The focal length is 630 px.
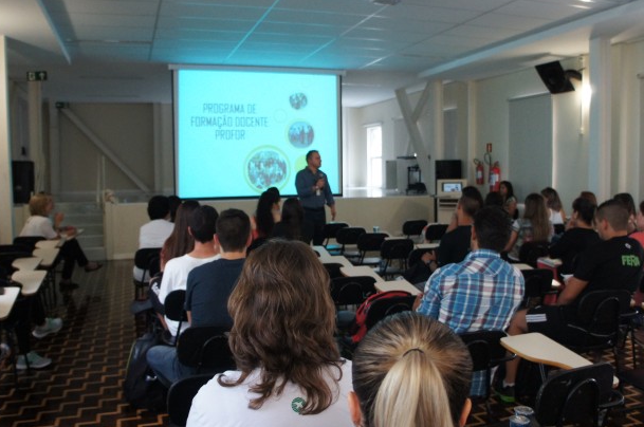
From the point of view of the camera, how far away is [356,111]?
20036 mm

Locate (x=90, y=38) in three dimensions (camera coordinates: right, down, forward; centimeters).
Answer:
(-312, -236, 860)

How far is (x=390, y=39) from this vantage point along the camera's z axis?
8923mm

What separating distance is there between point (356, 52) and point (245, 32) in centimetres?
212

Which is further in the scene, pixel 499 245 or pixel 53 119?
pixel 53 119

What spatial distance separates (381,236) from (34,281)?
4.08 m

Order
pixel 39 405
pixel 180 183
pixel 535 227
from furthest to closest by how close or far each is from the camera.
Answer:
pixel 180 183, pixel 535 227, pixel 39 405

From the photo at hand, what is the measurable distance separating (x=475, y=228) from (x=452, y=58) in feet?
25.7

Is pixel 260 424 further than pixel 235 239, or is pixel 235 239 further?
pixel 235 239

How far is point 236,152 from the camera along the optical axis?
10587 mm

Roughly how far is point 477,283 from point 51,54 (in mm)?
7994

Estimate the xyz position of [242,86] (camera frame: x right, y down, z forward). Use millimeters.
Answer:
(-1328, -2131, 10659)

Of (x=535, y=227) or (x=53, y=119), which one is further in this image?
(x=53, y=119)

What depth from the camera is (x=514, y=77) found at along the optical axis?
11971mm

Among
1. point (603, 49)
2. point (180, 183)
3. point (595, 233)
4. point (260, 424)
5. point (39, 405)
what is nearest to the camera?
point (260, 424)

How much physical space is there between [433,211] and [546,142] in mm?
2472

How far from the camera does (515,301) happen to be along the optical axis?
3.42 meters

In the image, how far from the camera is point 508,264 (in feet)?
11.3

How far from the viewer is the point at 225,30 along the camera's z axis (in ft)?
26.6

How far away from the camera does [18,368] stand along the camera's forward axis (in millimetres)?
4860

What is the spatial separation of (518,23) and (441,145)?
4.73 meters

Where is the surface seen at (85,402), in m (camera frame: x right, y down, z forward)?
(-1.59, 1.27, 4.21)

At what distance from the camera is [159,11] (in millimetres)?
7136
